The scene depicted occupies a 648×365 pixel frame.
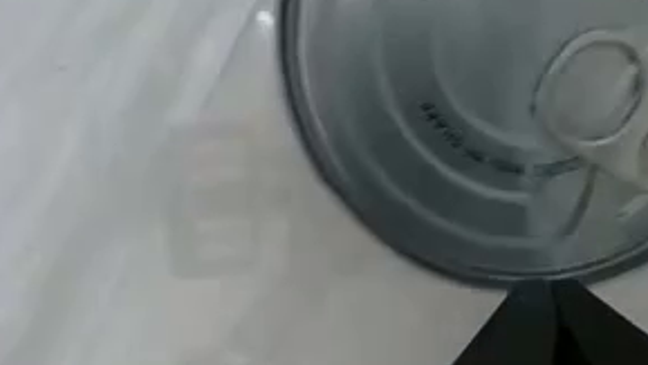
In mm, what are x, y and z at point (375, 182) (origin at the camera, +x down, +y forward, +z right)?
(0, 156, 11)

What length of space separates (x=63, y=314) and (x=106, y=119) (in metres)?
0.043

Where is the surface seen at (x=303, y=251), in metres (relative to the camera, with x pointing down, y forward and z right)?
(0.015, 0.160, -0.004)

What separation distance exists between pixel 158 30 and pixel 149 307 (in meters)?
0.058

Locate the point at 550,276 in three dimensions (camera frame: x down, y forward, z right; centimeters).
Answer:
(2.1, 15.5, 5.0)

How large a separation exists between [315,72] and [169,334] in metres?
0.065

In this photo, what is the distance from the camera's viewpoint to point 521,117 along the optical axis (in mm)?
148

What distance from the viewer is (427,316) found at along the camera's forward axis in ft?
0.527

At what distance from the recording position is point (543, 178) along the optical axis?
0.492 ft

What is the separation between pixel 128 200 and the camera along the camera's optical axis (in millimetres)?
162

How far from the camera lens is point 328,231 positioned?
159 millimetres

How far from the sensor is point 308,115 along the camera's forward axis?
0.509 ft

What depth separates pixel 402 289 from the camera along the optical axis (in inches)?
6.31

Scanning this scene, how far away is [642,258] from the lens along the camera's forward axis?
153 millimetres

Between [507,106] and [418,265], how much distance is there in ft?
0.131

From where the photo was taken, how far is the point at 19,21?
157mm

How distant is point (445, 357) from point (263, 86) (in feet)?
0.234

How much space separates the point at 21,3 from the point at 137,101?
1.11 inches
